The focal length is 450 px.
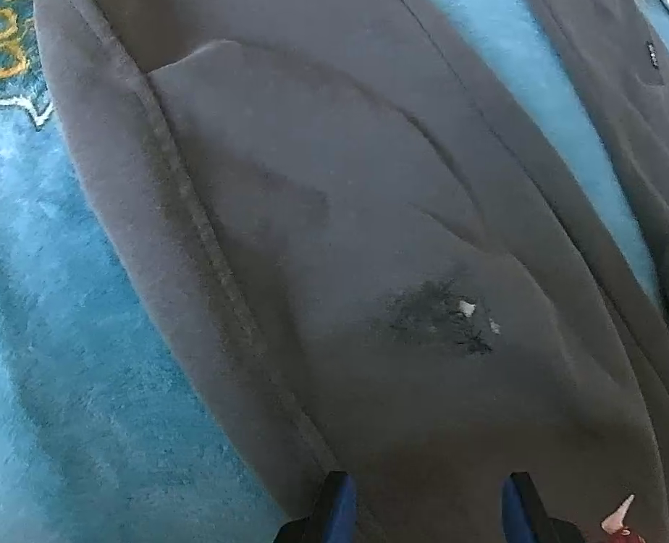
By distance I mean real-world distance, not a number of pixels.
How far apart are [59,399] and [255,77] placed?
12.4cm

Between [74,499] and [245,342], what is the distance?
6.9cm

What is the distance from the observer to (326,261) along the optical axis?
13.7 cm

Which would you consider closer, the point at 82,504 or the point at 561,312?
the point at 82,504

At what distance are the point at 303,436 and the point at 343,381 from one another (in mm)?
20

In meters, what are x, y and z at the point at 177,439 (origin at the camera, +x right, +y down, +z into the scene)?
(-0.045, 0.043, 0.111)

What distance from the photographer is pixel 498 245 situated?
159mm

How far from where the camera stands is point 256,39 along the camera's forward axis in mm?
162

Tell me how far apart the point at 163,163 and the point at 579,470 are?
0.585 ft

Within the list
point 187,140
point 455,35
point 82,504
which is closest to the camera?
point 82,504

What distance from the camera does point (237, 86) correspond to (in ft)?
0.49

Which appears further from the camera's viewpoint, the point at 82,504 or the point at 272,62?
the point at 272,62

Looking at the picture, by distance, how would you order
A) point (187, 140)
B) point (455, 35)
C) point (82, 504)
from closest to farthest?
1. point (82, 504)
2. point (187, 140)
3. point (455, 35)

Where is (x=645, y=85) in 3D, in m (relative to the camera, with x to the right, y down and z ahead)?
(0.211, -0.151, 0.247)

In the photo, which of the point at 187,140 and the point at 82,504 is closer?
the point at 82,504

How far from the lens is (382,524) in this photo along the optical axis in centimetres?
11.5

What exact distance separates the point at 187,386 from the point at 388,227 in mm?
79

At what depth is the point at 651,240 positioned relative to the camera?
0.654ft

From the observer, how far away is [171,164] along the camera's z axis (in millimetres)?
133

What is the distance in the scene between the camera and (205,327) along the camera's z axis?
0.12 metres

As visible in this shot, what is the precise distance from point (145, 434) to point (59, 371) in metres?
0.03

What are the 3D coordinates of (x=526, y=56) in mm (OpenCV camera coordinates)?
(99, -129, 216)

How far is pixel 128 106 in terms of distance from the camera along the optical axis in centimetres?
13.3
